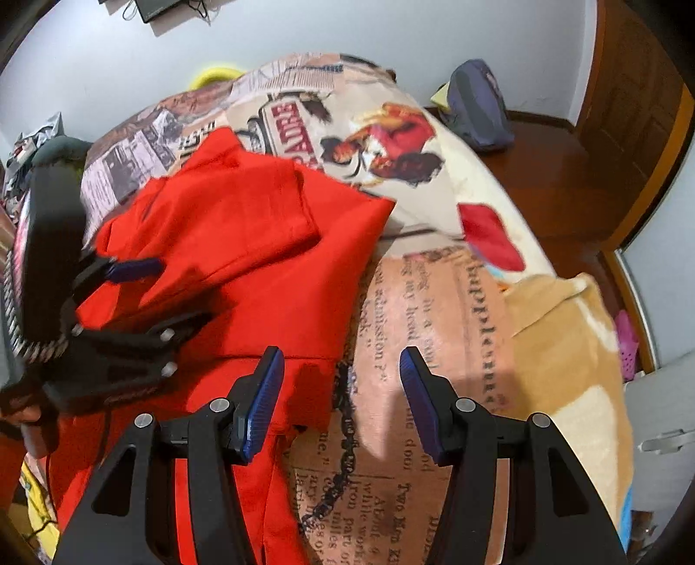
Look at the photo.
<question>Along the viewing direction, how far away is the spot at pixel (404, 463)? Reply in plain English.</question>
<answer>0.138 m.</answer>
<question>What distance separates the spot at pixel (425, 391) from the camera? Reply in plain English.</question>
<answer>Depth: 0.084 m.</answer>
<question>Between the spot at pixel (468, 108) and the spot at pixel (179, 219), which is further from where the shot was taken? Reply in plain English.</question>
<answer>That would be the spot at pixel (468, 108).</answer>
<question>Could you tell me how far apart the spot at pixel (179, 219) and the spot at pixel (425, 391) really are? Reply in plain English.</question>
<answer>Close to 0.235 m.</answer>
<question>Tell me if the spot at pixel (306, 379) is nearer to the camera than 0.4 m.</question>
<answer>Yes</answer>
<question>The spot at pixel (321, 338) and the spot at pixel (438, 408): which of them is farther from the lens? Reply in plain English.</question>
<answer>The spot at pixel (321, 338) is the more distant one.</answer>
<question>What's the 3D distance the spot at pixel (306, 379) to the spot at pixel (404, 463)? Reply in plain English.</question>
<answer>Straight line: 0.083 m.</answer>
<question>How long would a straight line from the spot at pixel (468, 108) to the spot at pixel (321, 338) be? Reply in plain English.</question>
<answer>They're about 1.264 m apart.</answer>
